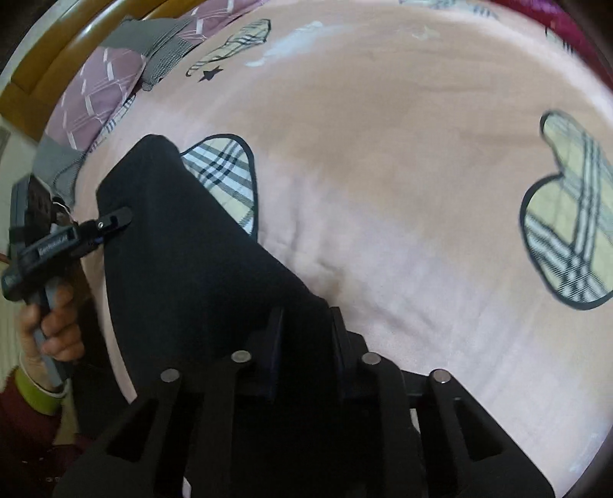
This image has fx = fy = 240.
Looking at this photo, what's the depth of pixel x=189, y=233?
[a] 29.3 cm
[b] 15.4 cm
b
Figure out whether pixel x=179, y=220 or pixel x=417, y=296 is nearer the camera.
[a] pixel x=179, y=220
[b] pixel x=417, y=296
b
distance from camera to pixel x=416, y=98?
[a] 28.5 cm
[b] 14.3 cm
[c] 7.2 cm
b
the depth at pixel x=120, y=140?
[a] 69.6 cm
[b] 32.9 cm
b
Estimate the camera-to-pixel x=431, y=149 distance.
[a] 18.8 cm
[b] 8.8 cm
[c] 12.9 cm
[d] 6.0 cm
c
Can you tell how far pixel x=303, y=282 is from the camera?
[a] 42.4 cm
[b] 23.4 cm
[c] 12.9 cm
c
